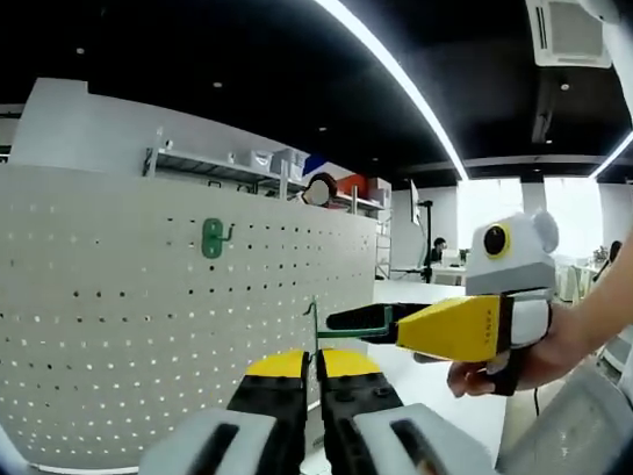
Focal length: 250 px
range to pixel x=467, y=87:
215.1 centimetres
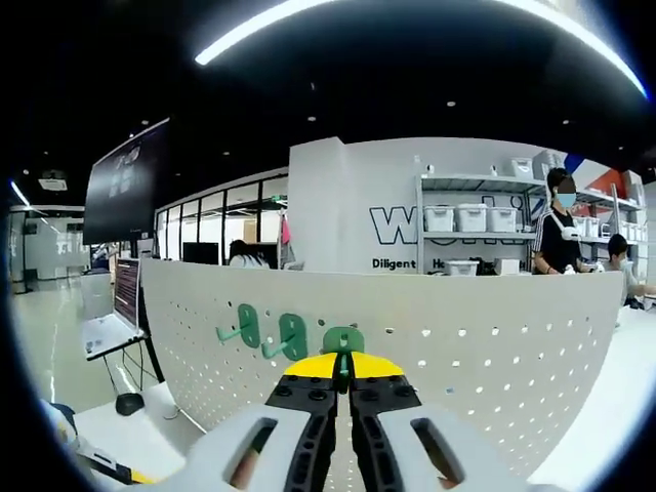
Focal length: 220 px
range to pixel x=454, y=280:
12.7 centimetres
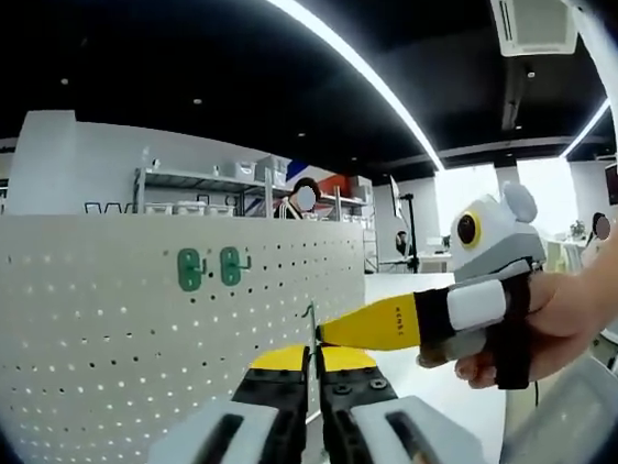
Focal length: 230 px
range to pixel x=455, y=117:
294.5 centimetres
